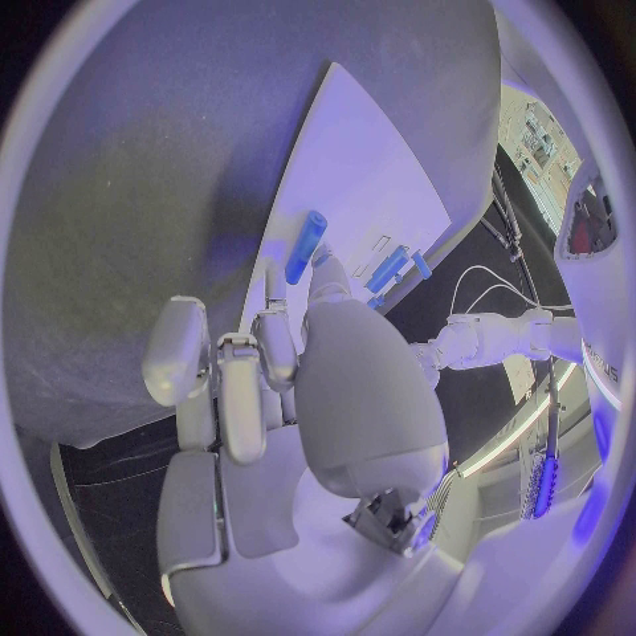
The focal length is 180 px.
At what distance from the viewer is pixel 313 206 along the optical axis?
106 millimetres

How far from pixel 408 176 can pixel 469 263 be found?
75.9 centimetres

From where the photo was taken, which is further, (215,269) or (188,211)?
(215,269)

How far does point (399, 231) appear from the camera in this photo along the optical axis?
19.1cm

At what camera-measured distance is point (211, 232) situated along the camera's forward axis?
8.6 cm

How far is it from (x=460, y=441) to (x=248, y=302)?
129.7 centimetres

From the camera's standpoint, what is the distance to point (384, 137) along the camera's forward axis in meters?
0.083

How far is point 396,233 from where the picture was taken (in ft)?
0.627

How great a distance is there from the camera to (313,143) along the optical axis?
0.238 feet

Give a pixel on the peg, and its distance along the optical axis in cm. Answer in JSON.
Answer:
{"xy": [306, 247], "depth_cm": 11.3}

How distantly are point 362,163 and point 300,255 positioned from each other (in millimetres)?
64

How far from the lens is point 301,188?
0.091 meters

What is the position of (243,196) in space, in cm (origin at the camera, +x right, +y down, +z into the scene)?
(-3.5, -5.0, 8.1)

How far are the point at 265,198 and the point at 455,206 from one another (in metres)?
0.323

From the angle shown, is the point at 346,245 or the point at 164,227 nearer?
the point at 164,227

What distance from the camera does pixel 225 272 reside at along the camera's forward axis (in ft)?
0.380

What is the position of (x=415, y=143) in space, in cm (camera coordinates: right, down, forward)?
(7.9, -10.5, 9.7)

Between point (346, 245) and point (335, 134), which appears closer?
point (335, 134)
